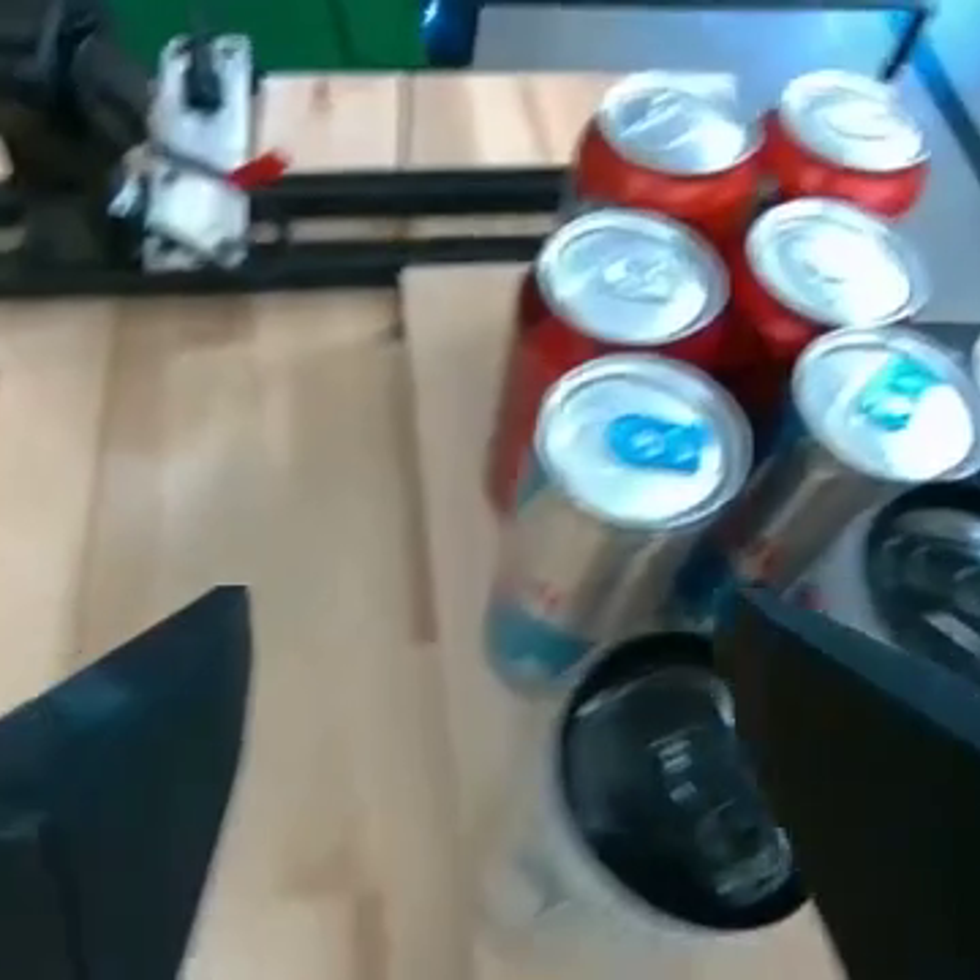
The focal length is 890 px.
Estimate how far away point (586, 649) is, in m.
0.28
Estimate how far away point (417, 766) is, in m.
0.35
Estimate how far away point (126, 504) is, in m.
0.41
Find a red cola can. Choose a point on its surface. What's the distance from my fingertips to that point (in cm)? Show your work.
Where the fingertips would meet: at (510, 631), depth ≈ 10.9 cm
Red cola can: at (668, 140), depth ≈ 30.4 cm
Ahead = object depth − fingertip depth = 30.4 − 10.9 = 19.5 cm
Right of the fingertips ≈ 7.3 cm
Down from the fingertips ≈ -13.6 cm
Total distance = √(ahead² + right² + down²) = √(19.5² + 7.3² + (-13.6)²) = 24.9 cm
